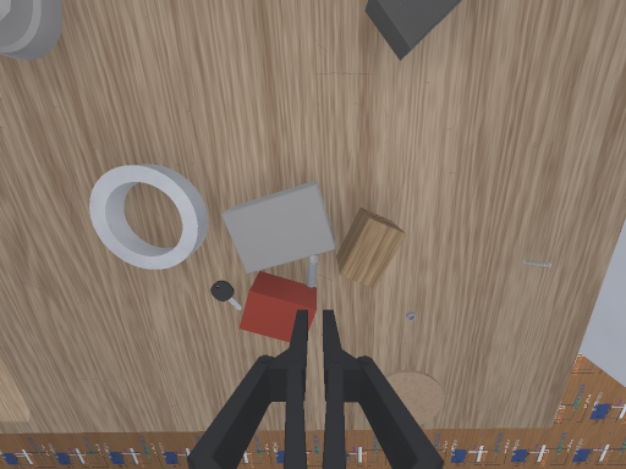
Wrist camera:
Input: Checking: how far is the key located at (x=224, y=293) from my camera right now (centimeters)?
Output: 28.7 centimeters
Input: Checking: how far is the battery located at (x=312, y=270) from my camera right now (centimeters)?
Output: 26.7 centimeters
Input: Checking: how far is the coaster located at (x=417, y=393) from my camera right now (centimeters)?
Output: 32.6 centimeters
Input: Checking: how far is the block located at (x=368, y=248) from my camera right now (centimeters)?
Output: 21.8 centimeters
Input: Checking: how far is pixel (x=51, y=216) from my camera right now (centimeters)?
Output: 26.6 centimeters
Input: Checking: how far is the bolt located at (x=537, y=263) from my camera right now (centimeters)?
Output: 26.4 centimeters
